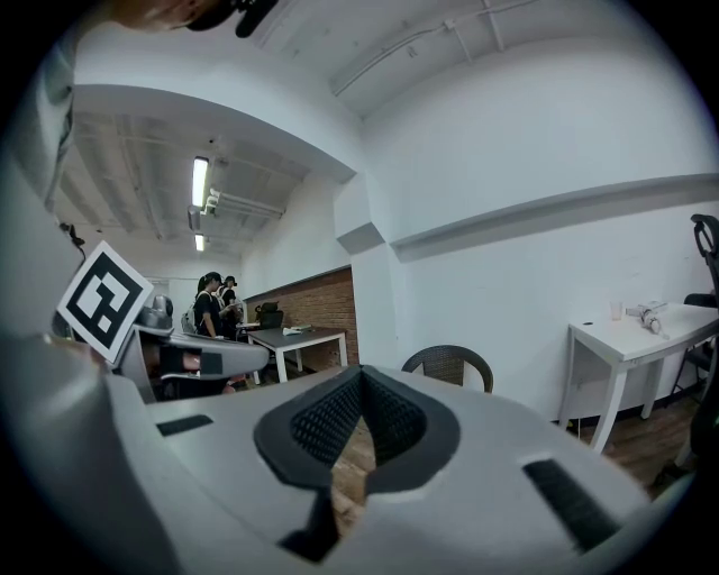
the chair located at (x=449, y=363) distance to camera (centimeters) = 101
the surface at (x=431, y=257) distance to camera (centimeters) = 122
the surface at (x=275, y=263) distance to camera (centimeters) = 295
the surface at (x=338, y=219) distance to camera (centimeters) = 143
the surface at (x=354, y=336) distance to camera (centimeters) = 175
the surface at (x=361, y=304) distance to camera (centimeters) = 144
